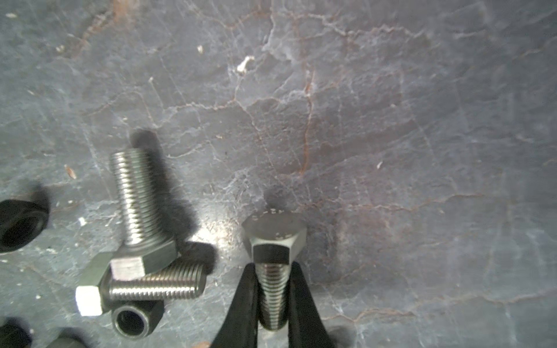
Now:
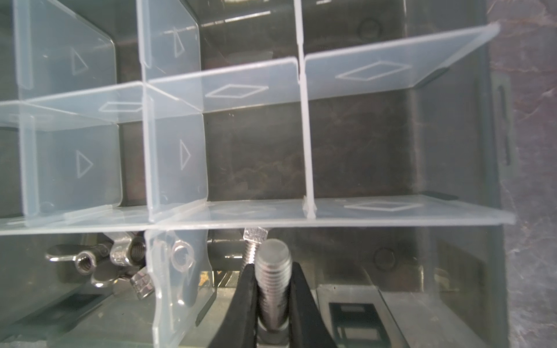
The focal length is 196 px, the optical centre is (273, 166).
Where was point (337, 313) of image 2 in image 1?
out of view
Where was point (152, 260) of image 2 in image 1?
out of view
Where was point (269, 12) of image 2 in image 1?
out of view
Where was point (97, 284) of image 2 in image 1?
out of view
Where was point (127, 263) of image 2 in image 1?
out of view
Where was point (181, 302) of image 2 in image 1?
out of view
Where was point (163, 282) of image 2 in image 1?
out of view
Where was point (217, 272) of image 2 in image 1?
out of view
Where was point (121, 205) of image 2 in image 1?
out of view
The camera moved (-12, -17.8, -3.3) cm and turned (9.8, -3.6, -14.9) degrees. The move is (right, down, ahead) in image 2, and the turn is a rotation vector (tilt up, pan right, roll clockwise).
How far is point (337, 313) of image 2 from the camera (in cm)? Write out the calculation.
Same point in image 1: out of view, so can't triangulate
Depth by eye ≈ 11.3 cm
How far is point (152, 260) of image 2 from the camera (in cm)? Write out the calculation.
Same point in image 1: out of view, so can't triangulate
Depth by eye ≈ 8.9 cm
